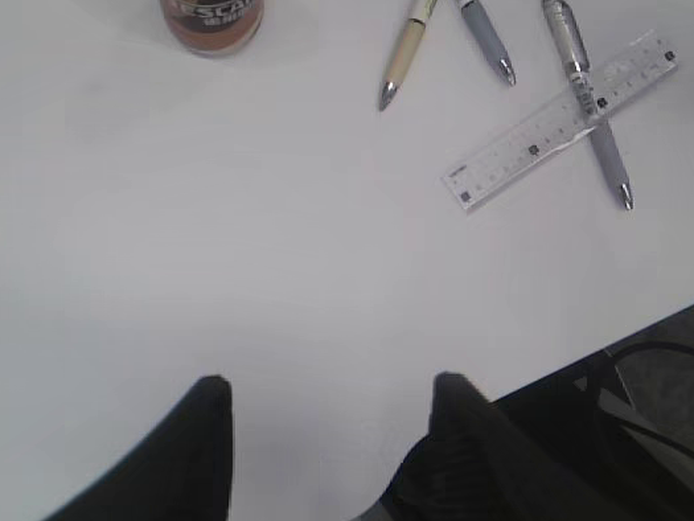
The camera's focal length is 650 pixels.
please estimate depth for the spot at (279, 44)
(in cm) 38.9 cm.
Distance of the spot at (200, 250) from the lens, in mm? I'd estimate 375 mm.
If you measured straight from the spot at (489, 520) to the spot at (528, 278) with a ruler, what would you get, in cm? About 32.7 cm.
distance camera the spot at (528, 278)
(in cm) 40.0 cm, roughly.
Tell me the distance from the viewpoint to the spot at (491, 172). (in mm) 400 mm, roughly.
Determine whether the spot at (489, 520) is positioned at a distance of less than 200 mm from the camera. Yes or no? yes
